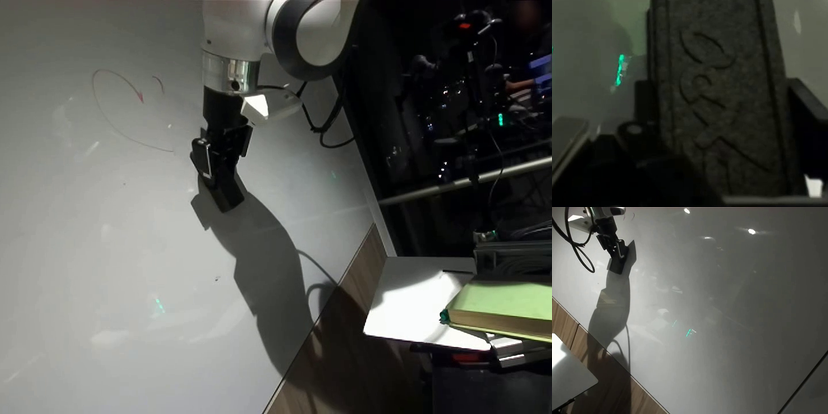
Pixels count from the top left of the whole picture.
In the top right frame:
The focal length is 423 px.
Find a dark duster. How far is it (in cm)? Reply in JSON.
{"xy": [716, 45], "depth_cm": 16.3}
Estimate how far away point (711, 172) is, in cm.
14.2
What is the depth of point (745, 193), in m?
0.14
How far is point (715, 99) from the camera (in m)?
0.15
